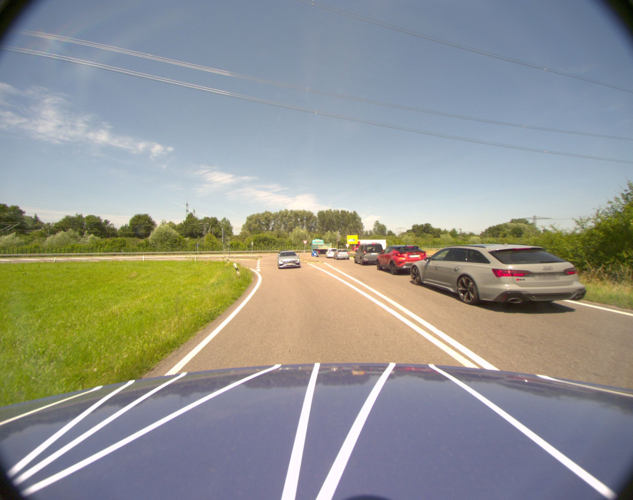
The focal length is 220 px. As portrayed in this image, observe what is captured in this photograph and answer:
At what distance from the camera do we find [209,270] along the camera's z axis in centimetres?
2186

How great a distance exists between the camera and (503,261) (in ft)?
16.3

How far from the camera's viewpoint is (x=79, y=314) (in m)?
7.93

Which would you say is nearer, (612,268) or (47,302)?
(47,302)

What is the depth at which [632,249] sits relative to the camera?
1086 cm

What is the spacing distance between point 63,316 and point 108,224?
9366 centimetres

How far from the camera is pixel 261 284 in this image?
11078 mm

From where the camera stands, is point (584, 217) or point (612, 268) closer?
point (612, 268)

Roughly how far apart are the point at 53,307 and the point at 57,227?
98256 mm

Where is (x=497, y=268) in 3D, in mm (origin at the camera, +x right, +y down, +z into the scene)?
(3922, 350, 4843)

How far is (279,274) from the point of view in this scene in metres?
15.4

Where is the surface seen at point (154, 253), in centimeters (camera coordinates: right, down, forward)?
(-3861, 21, 5250)

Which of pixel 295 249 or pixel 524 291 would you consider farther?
pixel 295 249

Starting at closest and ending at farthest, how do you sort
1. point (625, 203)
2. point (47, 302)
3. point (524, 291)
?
1. point (524, 291)
2. point (47, 302)
3. point (625, 203)

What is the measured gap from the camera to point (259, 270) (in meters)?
19.0

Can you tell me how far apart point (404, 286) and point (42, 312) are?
12980 mm

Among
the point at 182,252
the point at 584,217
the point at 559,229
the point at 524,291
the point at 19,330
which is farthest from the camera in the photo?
the point at 182,252

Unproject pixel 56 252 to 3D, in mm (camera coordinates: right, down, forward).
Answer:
(-57641, -25, 48951)

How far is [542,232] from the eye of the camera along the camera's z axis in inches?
580

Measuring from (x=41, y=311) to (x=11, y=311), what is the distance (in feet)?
5.14

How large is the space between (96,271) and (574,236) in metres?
39.1

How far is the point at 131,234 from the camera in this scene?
78.9 metres

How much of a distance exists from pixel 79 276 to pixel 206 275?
29.4ft
